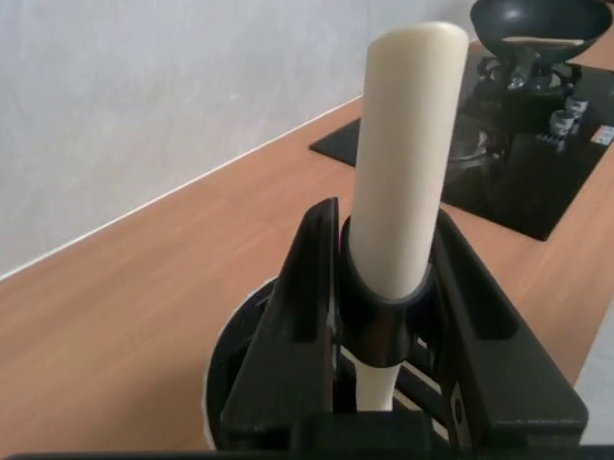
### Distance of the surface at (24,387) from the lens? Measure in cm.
41.7 cm

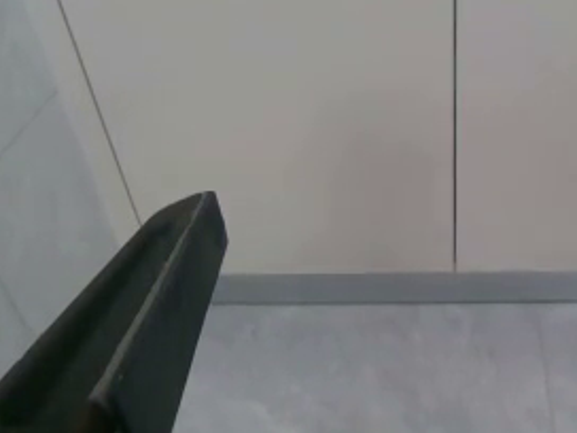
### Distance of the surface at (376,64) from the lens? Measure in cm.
75.0 cm

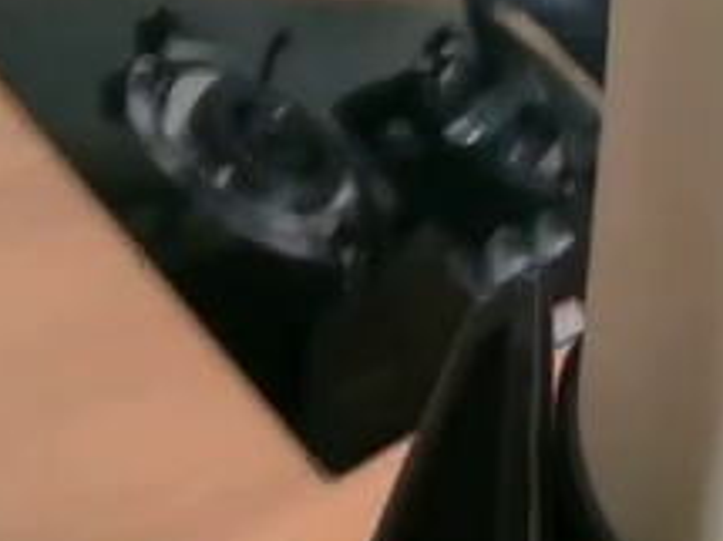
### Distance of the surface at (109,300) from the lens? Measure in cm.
66.8 cm

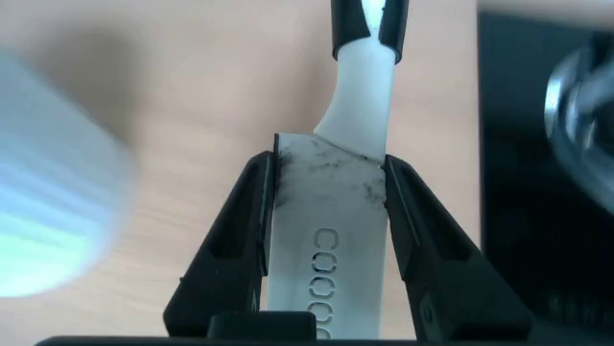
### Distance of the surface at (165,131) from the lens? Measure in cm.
36.0 cm

